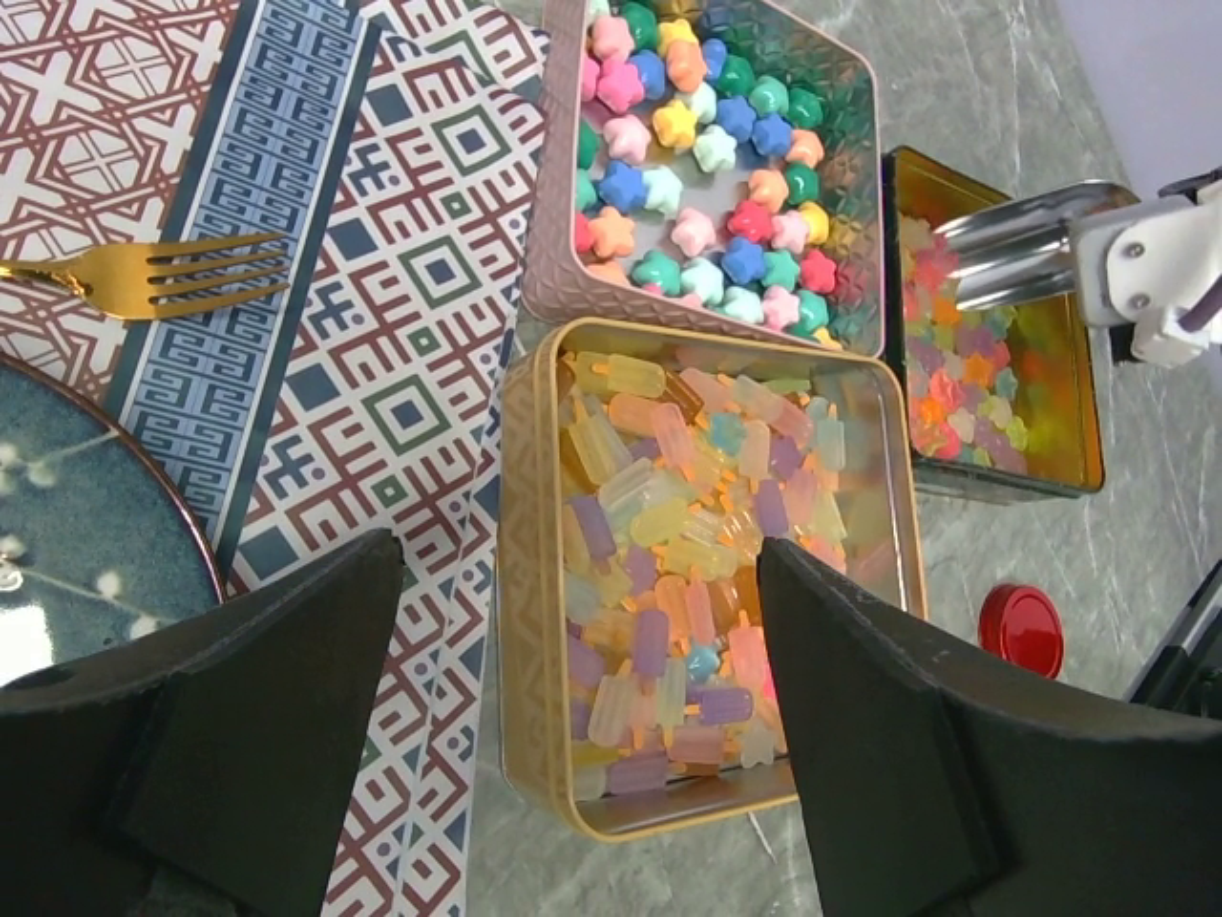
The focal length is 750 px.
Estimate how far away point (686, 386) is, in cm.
32.6
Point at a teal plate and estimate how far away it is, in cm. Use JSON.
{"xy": [107, 562], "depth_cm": 22.2}
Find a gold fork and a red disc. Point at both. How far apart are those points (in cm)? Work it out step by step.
Gold fork: pixel (134, 281), depth ≈ 24.9 cm
Red disc: pixel (1020, 621), depth ≈ 43.9 cm
Difference across the image ≈ 43.2 cm
Depth difference = 43.9 - 24.9 = 19.0 cm
Straight-line distance = √(difference across the image² + depth difference²) = √(43.2² + 19.0²) = 47.2 cm
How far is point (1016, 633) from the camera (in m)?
0.437
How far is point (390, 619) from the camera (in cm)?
14.5
